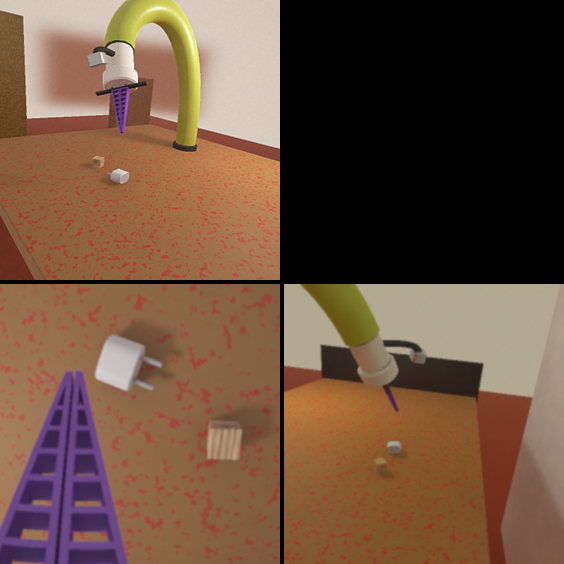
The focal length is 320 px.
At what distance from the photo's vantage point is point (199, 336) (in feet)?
0.78

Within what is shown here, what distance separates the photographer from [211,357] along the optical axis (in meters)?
0.24

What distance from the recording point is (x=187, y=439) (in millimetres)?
262

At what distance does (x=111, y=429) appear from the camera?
0.27 m

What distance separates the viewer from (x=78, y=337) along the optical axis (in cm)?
25.3

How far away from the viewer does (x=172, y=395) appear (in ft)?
0.83

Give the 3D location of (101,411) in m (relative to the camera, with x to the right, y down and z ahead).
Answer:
(-0.033, -0.010, 0.268)

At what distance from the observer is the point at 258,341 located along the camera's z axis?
23.1cm

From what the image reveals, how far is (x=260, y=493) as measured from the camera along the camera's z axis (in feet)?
0.87

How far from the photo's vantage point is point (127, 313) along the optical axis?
241 millimetres
